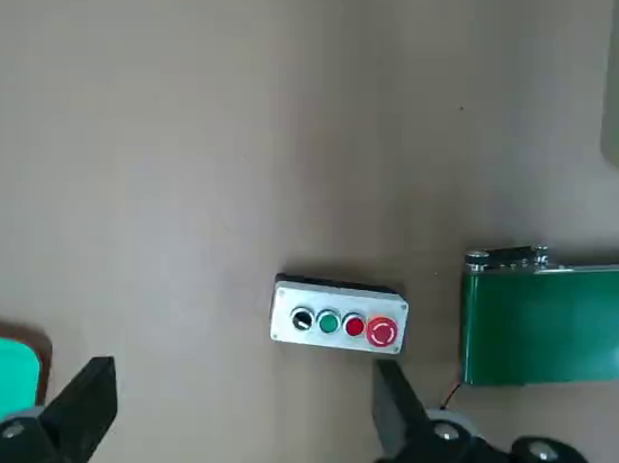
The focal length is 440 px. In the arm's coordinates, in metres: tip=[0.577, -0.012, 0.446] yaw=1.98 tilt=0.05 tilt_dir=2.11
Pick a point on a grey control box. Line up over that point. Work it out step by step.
Grey control box: pixel (339, 325)
Where the gripper would land: (254, 221)
Error right in the picture ~ 0.105 m
Error up in the picture ~ -0.123 m
Picture right, in the arm's axes = (cos(yaw), sin(yaw)) = (cos(1.98), sin(1.98)) = (-0.398, 0.917)
Picture up, in the arm's axes = (-sin(yaw), cos(yaw)) = (-0.917, -0.398)
Move = error right * picture right + error up * picture up = 0.105 * (-0.398, 0.917) + (-0.123) * (-0.917, -0.398) = (0.071, 0.145) m
Target = tip + move = (0.577, -0.012) + (0.071, 0.145) = (0.648, 0.133) m
Distance to move = sqrt(0.071**2 + 0.145**2) = 0.161 m
Lined up already (within 0.02 m)? 0.161 >= 0.02, so no
